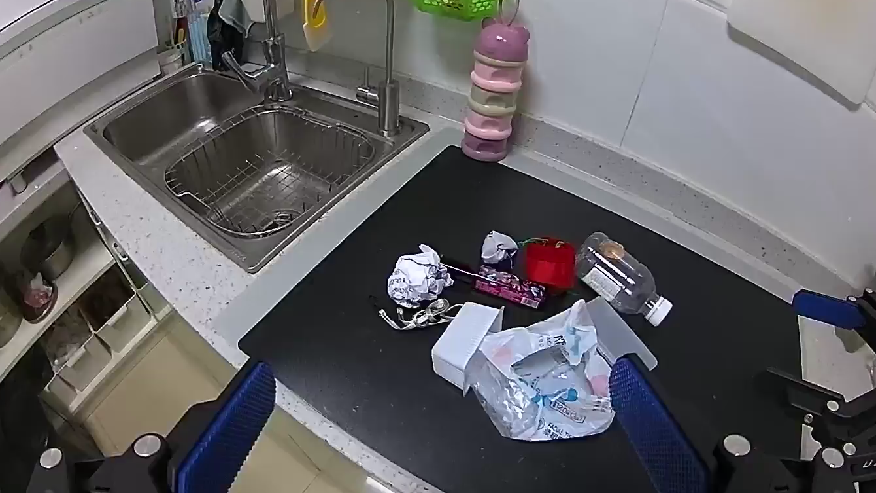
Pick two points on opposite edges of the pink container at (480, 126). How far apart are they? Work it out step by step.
Actual size ≈ 7.4 cm
Opposite edges: (463, 122), (511, 129)
Apparent size = √((511 − 463)² + (129 − 122)²) = 49 px
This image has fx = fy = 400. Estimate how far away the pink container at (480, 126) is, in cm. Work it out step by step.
Distance from the camera = focal length × actual size ÷ apparent size = 400 × 7.4 ÷ 49 = 60.4 cm
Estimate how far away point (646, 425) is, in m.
0.084
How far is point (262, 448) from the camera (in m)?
1.012
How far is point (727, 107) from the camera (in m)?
0.438
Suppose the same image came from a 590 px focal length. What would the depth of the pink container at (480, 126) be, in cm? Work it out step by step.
Distance from the camera = focal length × actual size ÷ apparent size = 590 × 7.4 ÷ 49 = 89.1 cm
